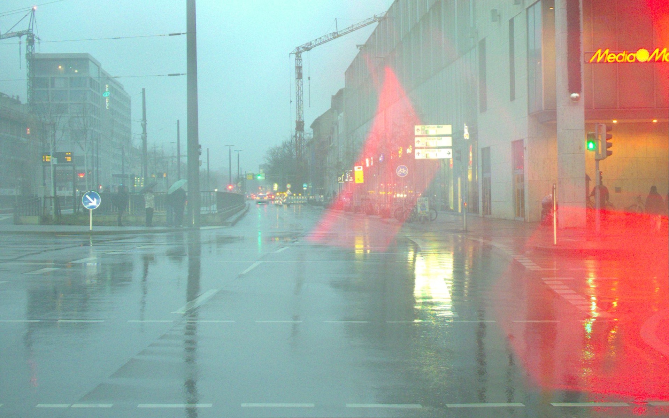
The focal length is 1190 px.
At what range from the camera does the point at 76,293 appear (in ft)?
129

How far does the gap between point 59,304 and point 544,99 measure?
87.4 feet

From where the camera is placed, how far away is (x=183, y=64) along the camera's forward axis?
39.5m

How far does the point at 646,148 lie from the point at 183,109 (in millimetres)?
21638

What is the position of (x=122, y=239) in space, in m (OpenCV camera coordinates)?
(-6.94, 1.15, 39.58)

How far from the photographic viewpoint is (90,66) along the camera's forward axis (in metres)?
39.2

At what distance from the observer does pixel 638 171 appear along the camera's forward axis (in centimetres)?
5110

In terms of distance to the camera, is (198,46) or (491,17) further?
(491,17)

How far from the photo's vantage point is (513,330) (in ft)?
184

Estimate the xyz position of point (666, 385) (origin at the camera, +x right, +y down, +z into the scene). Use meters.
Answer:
(2.57, 1.38, 9.18)

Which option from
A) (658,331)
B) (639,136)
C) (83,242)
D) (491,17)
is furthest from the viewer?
(491,17)

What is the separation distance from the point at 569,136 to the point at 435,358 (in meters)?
15.3

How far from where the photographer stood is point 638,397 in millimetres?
8750

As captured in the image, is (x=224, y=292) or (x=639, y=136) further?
(x=639, y=136)

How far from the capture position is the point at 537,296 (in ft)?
167

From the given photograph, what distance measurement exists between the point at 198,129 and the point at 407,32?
1482cm

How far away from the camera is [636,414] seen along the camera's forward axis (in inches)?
318

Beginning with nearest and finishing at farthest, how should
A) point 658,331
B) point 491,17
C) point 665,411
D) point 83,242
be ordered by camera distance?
point 665,411 → point 658,331 → point 83,242 → point 491,17

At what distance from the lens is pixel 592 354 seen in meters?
44.9

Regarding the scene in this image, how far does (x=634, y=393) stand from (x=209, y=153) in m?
37.6

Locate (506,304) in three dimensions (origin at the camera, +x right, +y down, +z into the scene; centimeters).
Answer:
(823, 467, 5650)

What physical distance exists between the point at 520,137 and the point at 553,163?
12.9 ft

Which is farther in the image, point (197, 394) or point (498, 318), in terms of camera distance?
point (498, 318)
